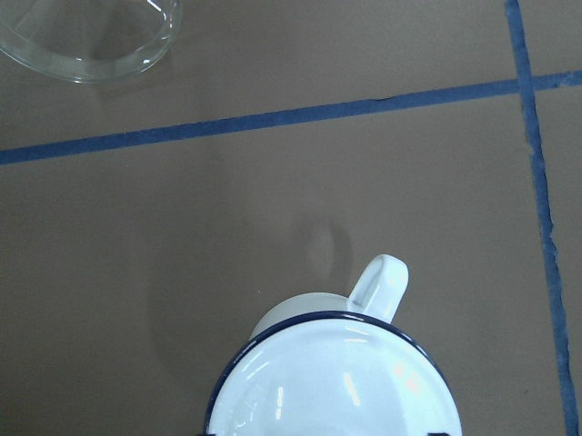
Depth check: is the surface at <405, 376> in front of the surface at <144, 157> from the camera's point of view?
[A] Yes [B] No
[A] Yes
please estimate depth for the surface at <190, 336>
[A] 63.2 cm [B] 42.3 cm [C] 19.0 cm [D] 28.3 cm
[D] 28.3 cm
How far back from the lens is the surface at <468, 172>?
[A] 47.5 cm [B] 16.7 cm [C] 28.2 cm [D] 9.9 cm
[C] 28.2 cm
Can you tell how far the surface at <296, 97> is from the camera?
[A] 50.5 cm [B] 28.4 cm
[B] 28.4 cm
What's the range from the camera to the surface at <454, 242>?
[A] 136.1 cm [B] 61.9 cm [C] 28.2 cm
[C] 28.2 cm
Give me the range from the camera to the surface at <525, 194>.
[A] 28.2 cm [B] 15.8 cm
[A] 28.2 cm
